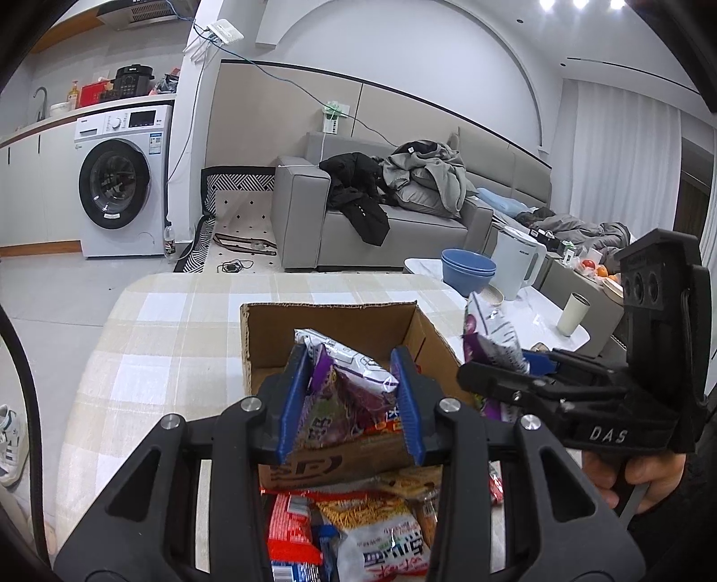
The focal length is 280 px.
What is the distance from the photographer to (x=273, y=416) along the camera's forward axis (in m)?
0.078

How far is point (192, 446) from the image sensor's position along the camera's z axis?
62 millimetres

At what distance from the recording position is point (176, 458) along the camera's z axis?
5.3 cm

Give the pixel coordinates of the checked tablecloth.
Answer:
[179, 335]

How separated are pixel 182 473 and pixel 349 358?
0.081 meters

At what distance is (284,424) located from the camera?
7.7 centimetres

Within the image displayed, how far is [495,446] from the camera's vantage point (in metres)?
0.065

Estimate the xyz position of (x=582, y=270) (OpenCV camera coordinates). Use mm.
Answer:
(1452, -95, 1314)

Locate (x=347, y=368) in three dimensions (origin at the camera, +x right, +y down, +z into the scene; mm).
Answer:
(-3, 35, 114)

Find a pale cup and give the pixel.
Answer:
(573, 313)

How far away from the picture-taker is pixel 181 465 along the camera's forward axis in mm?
54

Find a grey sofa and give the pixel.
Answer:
[403, 223]

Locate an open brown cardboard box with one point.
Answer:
(332, 322)

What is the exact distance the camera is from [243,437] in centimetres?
6.5

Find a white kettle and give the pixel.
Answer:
(520, 259)

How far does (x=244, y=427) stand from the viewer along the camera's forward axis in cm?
6.9

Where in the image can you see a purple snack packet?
(344, 389)
